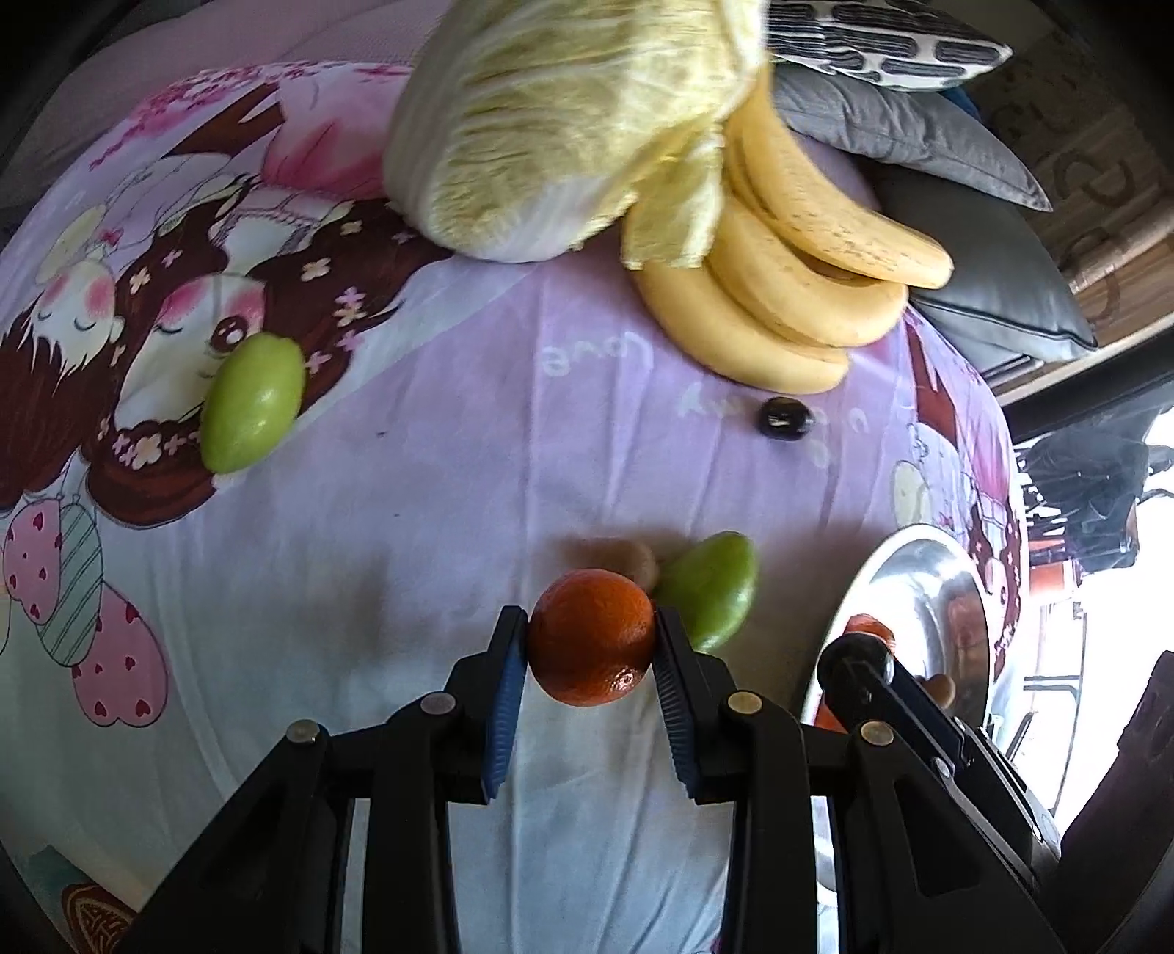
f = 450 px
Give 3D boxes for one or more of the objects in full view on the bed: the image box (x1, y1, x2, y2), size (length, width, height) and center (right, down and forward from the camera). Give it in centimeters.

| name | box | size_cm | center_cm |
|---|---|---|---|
| green fruit | [200, 332, 306, 473] | [4.8, 3.4, 2.9] | [-11.6, -2.5, 12.7] |
| dark round fruit | [757, 396, 814, 441] | [2.2, 1.9, 1.8] | [9.7, -3.0, 20.8] |

